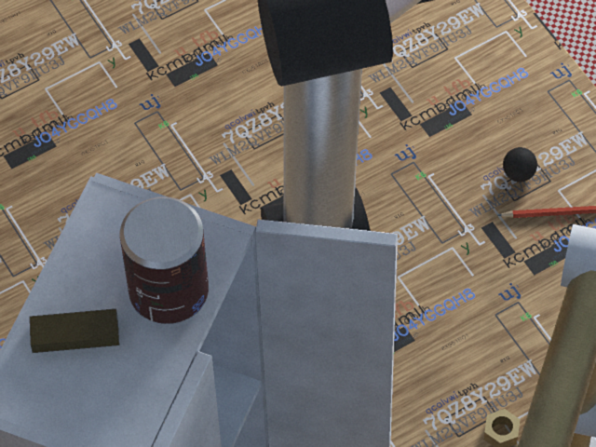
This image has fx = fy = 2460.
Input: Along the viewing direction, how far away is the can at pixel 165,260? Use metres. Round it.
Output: Seen from the camera, the can at pixel 165,260 lies at a depth of 2.2m.
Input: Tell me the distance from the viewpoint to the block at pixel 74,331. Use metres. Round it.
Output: The depth of the block at pixel 74,331 is 2.2m.
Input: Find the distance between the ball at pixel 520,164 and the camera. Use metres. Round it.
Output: In this image, the depth of the ball at pixel 520,164 is roughly 3.0m.
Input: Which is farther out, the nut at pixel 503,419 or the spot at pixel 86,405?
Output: In terms of distance to the camera, between the nut at pixel 503,419 and the spot at pixel 86,405 the larger belongs to the nut at pixel 503,419.
